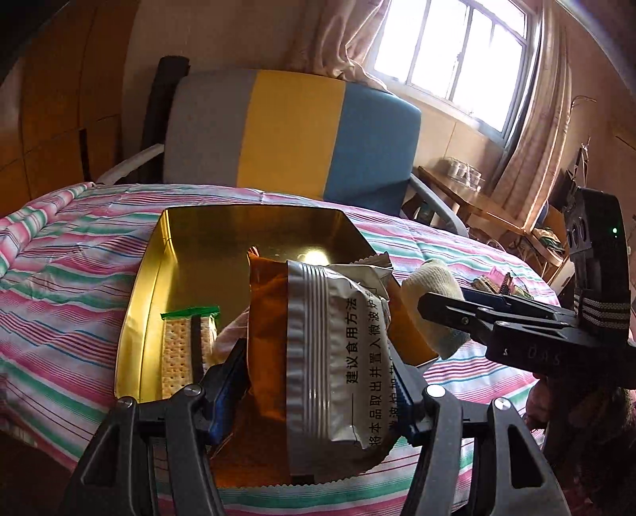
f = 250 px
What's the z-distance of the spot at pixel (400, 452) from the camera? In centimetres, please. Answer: 16.6
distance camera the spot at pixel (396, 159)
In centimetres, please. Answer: 94.3
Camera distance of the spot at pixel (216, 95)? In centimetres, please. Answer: 75.7
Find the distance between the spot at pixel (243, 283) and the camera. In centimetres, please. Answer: 28.9
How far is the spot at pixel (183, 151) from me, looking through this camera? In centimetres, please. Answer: 85.9
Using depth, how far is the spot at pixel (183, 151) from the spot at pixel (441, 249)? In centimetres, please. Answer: 105.1
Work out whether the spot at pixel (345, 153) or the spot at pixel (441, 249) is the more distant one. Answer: spot at pixel (345, 153)
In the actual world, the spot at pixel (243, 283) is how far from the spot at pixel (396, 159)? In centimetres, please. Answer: 95.5
